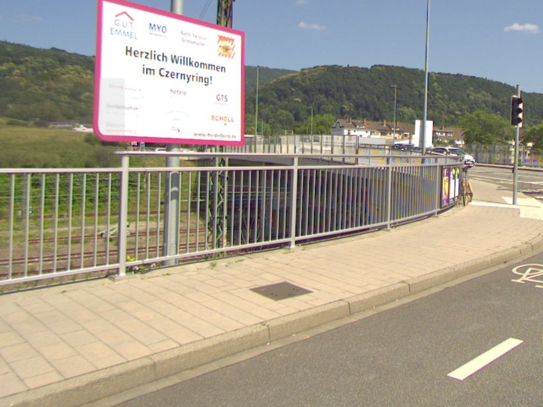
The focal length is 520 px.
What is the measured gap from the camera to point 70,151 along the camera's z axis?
17.7ft

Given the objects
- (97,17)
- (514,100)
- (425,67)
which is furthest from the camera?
(425,67)

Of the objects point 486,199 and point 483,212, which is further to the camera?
point 486,199

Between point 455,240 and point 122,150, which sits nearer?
point 122,150

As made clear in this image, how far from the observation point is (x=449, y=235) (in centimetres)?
836

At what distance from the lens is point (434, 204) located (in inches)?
425

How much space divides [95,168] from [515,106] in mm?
12150

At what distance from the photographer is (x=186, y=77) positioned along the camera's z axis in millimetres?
6435

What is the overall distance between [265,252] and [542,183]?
84.5ft

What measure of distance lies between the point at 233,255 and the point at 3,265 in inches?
627

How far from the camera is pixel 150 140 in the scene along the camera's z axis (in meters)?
6.20

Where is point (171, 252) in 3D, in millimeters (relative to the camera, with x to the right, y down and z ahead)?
(-8045, 3784, 44967)

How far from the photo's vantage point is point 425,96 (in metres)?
22.6

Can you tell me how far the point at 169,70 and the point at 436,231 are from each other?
5.18 meters

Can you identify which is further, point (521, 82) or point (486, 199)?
point (486, 199)

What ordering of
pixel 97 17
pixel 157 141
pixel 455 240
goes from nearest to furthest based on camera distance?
pixel 97 17
pixel 157 141
pixel 455 240

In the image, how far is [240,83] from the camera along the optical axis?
698 centimetres

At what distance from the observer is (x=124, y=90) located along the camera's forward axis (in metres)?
5.96

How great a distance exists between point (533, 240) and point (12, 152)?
7448 millimetres

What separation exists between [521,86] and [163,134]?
11.7m

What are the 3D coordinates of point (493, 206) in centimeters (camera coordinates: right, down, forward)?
(585, 9, 1303)

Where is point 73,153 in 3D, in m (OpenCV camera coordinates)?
(-1.93, -0.49, 5.45)

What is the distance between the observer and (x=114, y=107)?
232 inches
